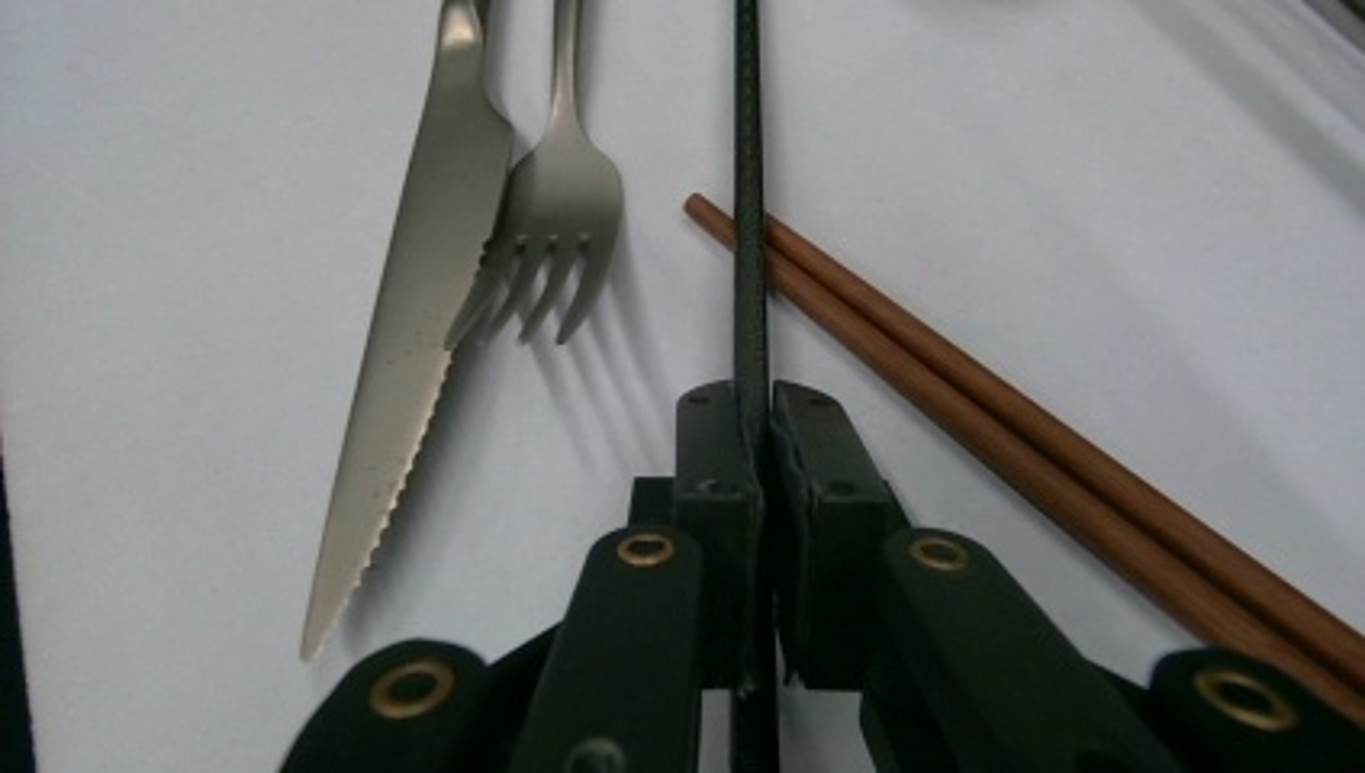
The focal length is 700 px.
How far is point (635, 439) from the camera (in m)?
0.112
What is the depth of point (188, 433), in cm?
11.6
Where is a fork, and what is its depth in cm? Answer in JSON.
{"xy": [555, 230], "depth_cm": 12.6}
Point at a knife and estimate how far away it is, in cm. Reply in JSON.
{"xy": [461, 149], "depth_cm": 13.2}
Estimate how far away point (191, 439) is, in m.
0.116
